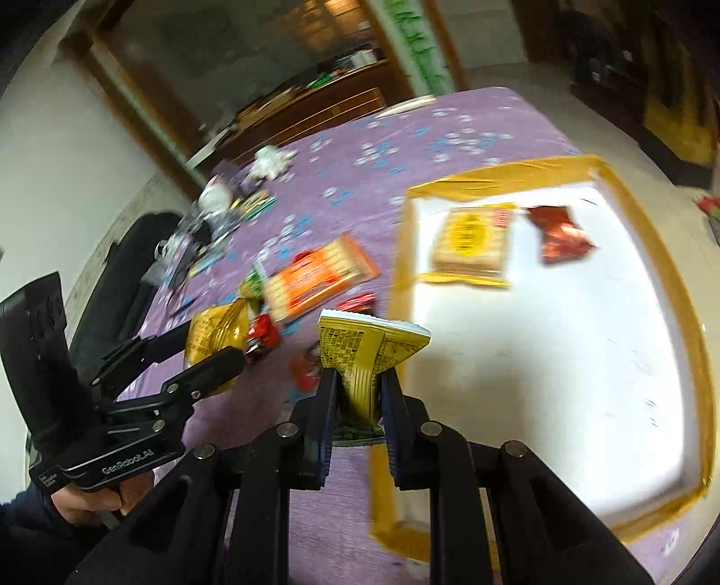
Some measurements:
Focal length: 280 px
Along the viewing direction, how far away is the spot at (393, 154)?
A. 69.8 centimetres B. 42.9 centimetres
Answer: B.
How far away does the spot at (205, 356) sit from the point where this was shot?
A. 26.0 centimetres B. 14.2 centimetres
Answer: B.
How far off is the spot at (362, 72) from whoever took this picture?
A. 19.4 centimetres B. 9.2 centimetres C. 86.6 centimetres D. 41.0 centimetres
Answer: C.
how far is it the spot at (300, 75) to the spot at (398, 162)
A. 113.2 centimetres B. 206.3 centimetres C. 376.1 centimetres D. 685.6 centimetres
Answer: A.
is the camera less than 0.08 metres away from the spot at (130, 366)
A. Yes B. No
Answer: B.
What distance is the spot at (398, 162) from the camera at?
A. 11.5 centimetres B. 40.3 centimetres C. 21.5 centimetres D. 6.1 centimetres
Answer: B.
